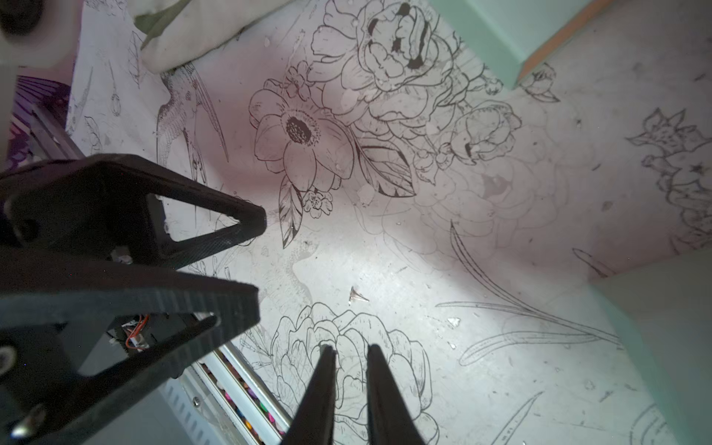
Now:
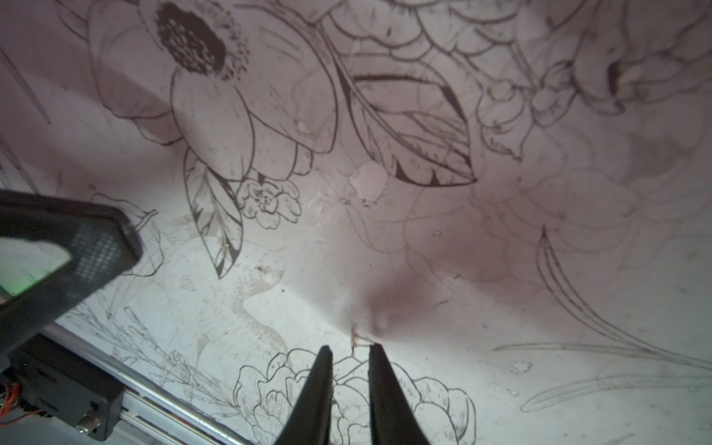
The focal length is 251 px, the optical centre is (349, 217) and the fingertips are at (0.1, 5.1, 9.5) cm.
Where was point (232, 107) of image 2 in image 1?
[309, 157]
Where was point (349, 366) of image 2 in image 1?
[348, 318]
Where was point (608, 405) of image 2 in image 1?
[517, 360]
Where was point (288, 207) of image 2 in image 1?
[326, 206]
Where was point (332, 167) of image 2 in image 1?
[349, 186]
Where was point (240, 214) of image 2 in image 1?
[302, 209]
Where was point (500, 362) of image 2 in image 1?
[440, 316]
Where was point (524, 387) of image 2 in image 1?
[458, 341]
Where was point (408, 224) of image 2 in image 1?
[384, 217]
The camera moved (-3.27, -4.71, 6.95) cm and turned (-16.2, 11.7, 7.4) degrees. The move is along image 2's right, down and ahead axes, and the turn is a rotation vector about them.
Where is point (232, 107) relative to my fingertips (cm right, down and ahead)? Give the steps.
Match in image 1: (309, 157)
Lens distortion: small
Corrected for the turn = (309, 157) rotated by (16.2, -11.7, -7.4) degrees = (231, 78)
Parallax in y = 78 - 107 = -29 px
Pixels from centre = 78 - 217 = -139 px
Depth = (focal length * move down - pixels from centre * move ahead) / parallax = (251 * (-4.71) - (-139) * 6.95) / (-29) = (-1182.21 - (-966.05)) / (-29) = -216.16 / (-29) = 7.5 cm
Right of the camera: about -3.6 cm
Down from the camera: about -3.0 cm
Offset = (right, down, depth) - fingertips = (-3.6, -3.0, 7.5) - (0.1, 5.1, 9.5) = (-3.7, -8.1, -2.0) cm
Between the fingers? no
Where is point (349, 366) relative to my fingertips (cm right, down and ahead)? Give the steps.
Match in image 1: (348, 318)
Lens distortion: small
Corrected for the turn = (348, 318) rotated by (16.2, -11.7, -7.4) degrees = (306, 246)
Parallax in y = 246 - 366 = -120 px
Pixels from centre = 246 - 217 = 29 px
Depth = (focal length * move down - pixels from centre * move ahead) / parallax = (251 * (-4.71) - 29 * 6.95) / (-120) = (-1182.21 - 201.55) / (-120) = -1383.76 / (-120) = 11.5 cm
Right of the camera: about 0.0 cm
Down from the camera: about 6.4 cm
Offset = (right, down, depth) - fingertips = (0.0, 6.4, 11.5) - (0.1, 5.1, 9.5) = (-0.1, 1.3, 2.0) cm
Between the fingers? no
